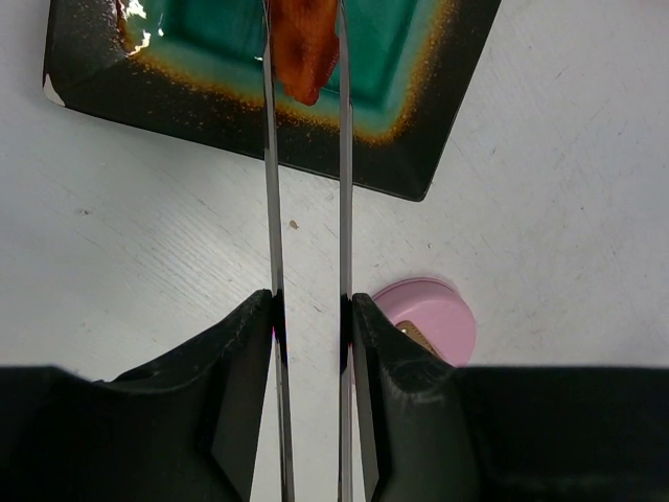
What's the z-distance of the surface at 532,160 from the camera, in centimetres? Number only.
30.7
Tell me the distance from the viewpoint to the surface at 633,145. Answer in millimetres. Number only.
334
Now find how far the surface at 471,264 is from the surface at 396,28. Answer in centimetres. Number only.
18.3
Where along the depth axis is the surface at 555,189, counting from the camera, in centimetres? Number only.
32.5
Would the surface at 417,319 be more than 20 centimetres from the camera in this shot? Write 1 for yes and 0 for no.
1
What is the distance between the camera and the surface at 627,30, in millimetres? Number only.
290
